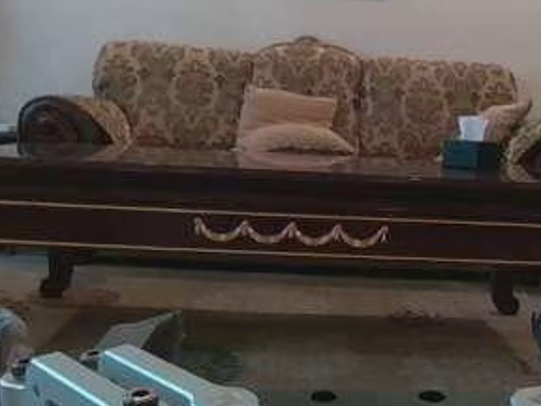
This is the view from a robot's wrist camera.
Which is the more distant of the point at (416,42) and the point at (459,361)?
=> the point at (416,42)
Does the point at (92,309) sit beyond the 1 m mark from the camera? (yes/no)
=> yes
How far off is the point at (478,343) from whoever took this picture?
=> 2.16 m
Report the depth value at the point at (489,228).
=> 1.74 m
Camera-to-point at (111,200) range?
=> 1.74 m
